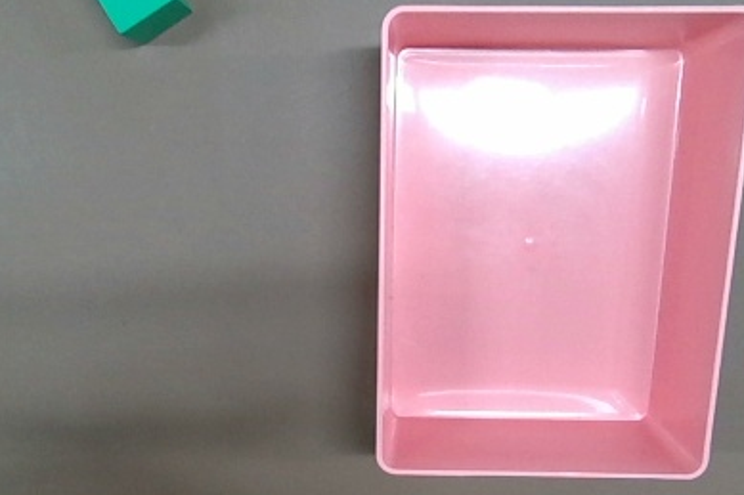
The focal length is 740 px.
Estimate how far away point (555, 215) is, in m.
0.597
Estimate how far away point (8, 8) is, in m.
0.577
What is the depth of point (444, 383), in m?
0.635
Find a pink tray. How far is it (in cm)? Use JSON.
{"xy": [567, 142], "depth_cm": 58.2}
